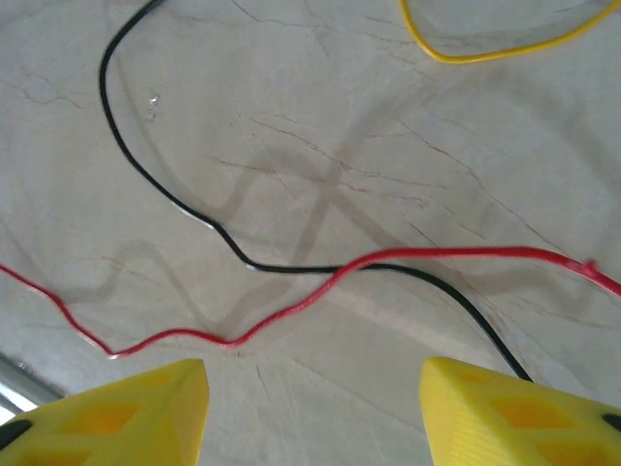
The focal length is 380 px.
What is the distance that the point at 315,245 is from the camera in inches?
5.37

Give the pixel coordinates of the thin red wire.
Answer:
[446,252]

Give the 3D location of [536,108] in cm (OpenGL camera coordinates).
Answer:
(6.4, 3.5, -10.5)

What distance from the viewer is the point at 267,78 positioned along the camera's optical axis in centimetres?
12.9

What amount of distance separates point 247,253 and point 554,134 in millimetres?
106

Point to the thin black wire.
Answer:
(175, 201)

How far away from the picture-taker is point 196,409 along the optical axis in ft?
0.28

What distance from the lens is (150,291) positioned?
0.17 metres

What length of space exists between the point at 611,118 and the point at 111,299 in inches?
7.80

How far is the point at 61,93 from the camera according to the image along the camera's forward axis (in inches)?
6.31

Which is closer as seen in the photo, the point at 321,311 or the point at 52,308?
the point at 321,311

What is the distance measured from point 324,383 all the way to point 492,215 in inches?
3.44

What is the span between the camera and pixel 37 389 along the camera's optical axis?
0.21 m

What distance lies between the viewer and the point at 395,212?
0.12m

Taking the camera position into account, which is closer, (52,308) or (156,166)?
(156,166)

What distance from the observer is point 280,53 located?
125 millimetres

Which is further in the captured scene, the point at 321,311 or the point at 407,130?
the point at 321,311

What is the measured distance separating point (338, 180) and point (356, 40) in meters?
0.04

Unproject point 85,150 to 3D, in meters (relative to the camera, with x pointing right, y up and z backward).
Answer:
(-0.095, 0.036, -0.163)
